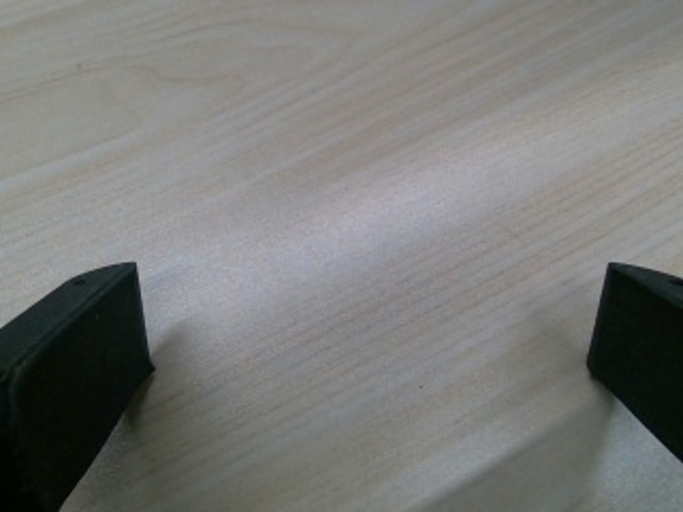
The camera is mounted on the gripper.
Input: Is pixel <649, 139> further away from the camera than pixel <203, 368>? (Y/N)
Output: Y
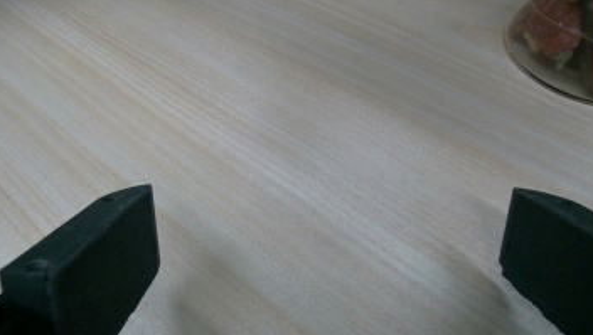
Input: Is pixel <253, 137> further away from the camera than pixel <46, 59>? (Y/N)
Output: N
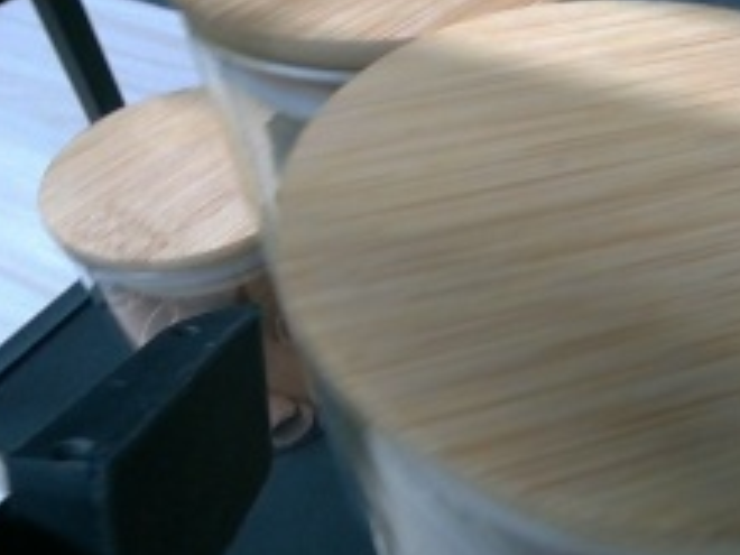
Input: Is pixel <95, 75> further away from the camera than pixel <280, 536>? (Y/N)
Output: Y
